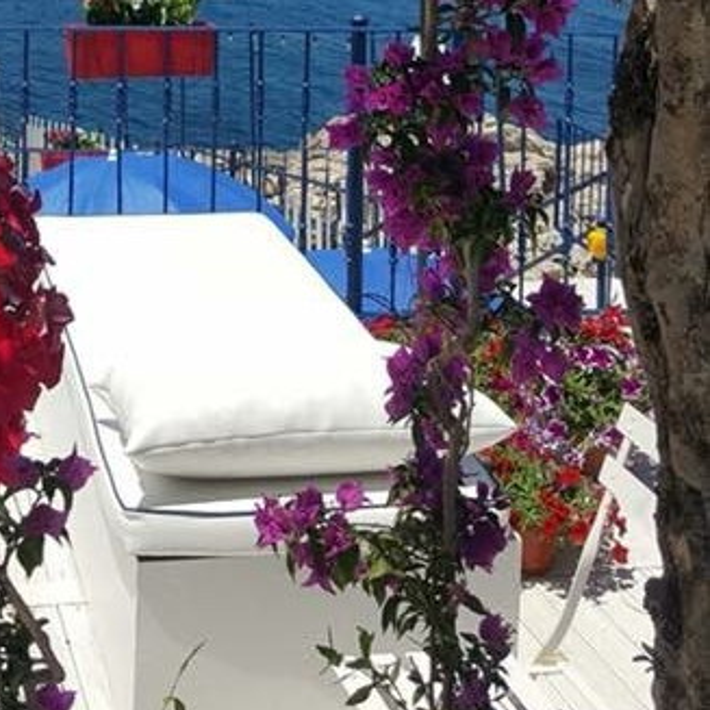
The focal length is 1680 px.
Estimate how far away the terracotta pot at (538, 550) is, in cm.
358.2
